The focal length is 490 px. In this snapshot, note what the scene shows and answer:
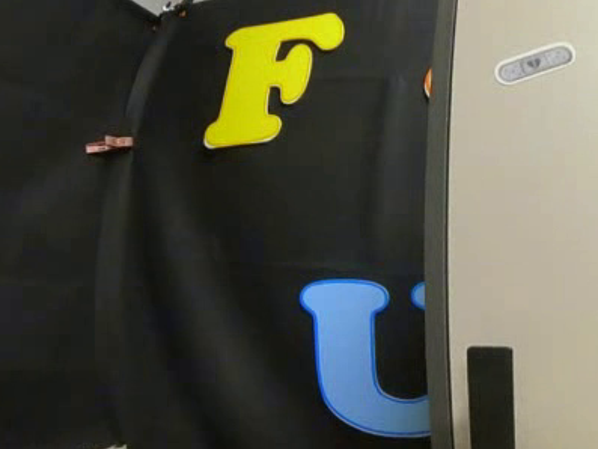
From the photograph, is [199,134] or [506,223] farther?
[199,134]

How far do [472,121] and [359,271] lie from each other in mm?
486

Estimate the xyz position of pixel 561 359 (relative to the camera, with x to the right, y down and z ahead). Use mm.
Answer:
(163, 101, 271)

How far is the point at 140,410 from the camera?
0.866 meters

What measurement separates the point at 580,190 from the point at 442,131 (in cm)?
10.9

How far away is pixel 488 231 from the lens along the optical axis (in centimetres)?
30.8

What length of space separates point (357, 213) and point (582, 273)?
20.97 inches

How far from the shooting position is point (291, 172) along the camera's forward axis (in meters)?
0.847

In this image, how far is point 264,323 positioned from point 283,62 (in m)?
0.525

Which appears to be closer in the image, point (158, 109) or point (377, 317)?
point (377, 317)

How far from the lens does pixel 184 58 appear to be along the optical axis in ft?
3.277

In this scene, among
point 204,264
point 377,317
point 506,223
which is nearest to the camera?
point 506,223

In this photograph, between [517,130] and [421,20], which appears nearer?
[517,130]

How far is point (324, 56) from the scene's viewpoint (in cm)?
86.3

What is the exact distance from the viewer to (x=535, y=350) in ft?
0.924

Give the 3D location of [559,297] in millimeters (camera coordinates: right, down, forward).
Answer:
(163, 53, 276)

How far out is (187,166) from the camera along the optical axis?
3.068 ft

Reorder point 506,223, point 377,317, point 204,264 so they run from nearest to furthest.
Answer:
1. point 506,223
2. point 377,317
3. point 204,264

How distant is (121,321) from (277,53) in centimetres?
62.6

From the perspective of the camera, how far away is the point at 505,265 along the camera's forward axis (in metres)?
0.299

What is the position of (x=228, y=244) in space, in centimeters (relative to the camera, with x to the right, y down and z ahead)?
(-12.9, 3.7, 87.9)

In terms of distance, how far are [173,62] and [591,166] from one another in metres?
0.947

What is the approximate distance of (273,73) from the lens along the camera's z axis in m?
0.897
